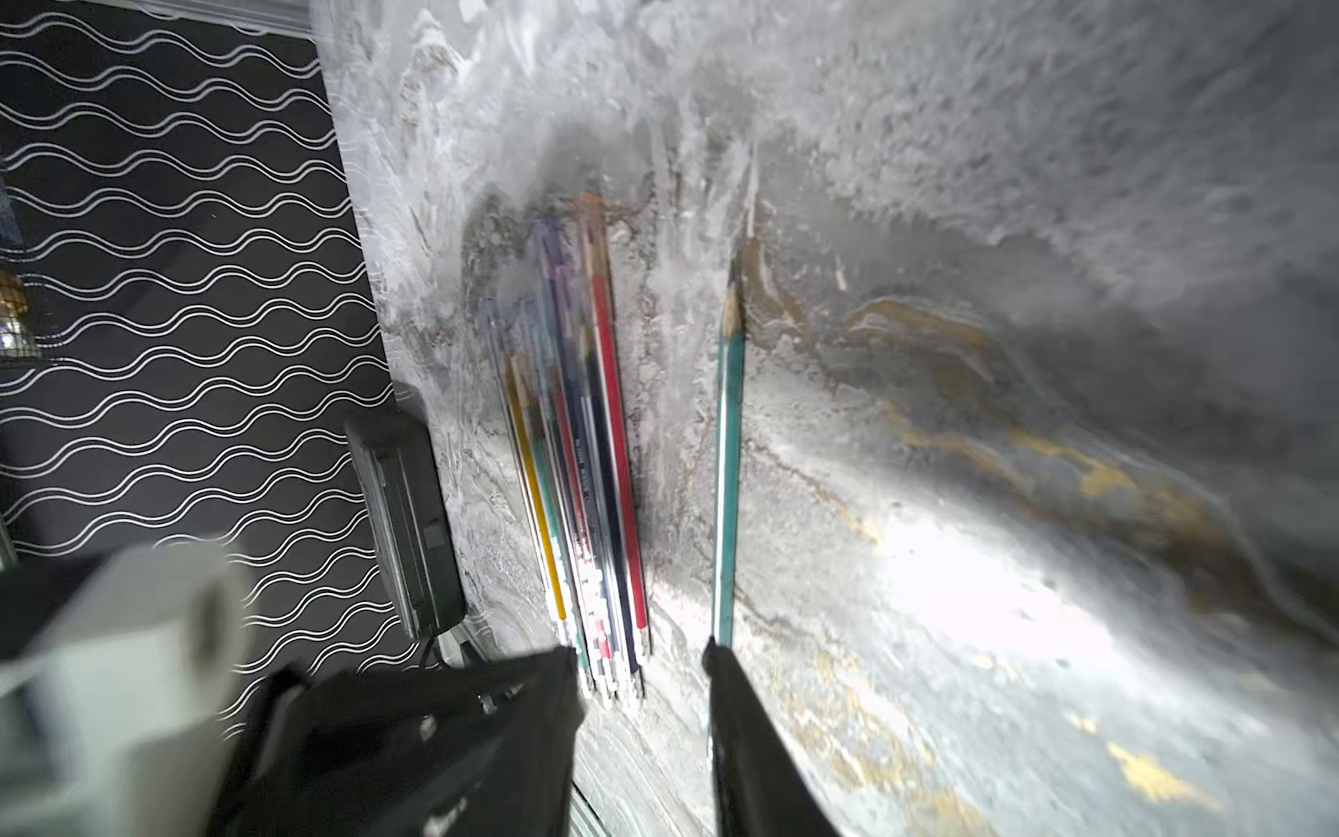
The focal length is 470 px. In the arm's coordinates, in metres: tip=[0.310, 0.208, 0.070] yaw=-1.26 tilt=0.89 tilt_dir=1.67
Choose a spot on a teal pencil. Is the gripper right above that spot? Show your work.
Teal pencil: at (732, 321)
Spot straight below the gripper: (824, 555)
Gap right in the picture ~ -0.037 m
Gap up in the picture ~ 0.059 m
Picture right, in the arm's axes = (cos(yaw), sin(yaw)) = (cos(-1.26), sin(-1.26)) = (0.306, -0.952)
Picture up, in the arm's axes = (-sin(yaw), cos(yaw)) = (0.952, 0.306)
Move = gap right * picture right + gap up * picture up = -0.037 * (0.306, -0.952) + 0.059 * (0.952, 0.306) = (0.045, 0.053) m
New position = tip + move = (0.310, 0.208) + (0.045, 0.053) = (0.355, 0.261) m
Length of the move = sqrt(0.045**2 + 0.053**2) = 0.070 m
Lined up (within 0.02 m)? 0.070 >= 0.02, so no
